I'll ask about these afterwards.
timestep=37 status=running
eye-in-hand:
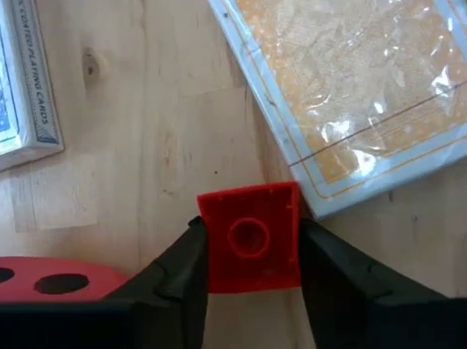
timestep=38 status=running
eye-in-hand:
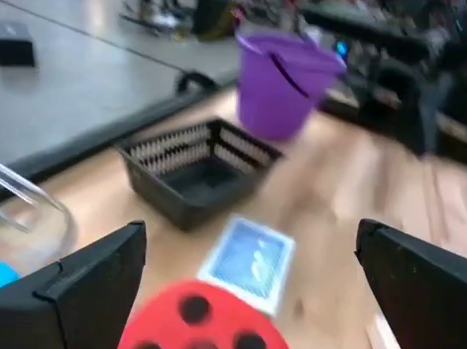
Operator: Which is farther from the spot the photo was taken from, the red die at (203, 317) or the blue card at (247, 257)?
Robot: The blue card
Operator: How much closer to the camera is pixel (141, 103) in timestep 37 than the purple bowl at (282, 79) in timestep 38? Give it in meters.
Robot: 0.310m
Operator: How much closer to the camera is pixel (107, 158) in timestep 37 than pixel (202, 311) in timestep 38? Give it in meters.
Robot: 0.032m
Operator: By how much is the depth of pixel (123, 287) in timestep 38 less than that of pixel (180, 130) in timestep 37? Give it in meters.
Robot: 0.035m
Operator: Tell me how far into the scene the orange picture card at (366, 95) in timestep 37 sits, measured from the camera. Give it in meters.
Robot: 0.091m
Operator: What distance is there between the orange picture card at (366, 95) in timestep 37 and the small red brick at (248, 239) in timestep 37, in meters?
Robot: 0.054m
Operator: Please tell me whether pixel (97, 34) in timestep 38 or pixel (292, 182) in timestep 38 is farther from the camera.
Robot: Pixel (97, 34) in timestep 38
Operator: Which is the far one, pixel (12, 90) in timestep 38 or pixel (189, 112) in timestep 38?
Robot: Pixel (12, 90) in timestep 38
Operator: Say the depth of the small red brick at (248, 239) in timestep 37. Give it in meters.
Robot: 0.099m
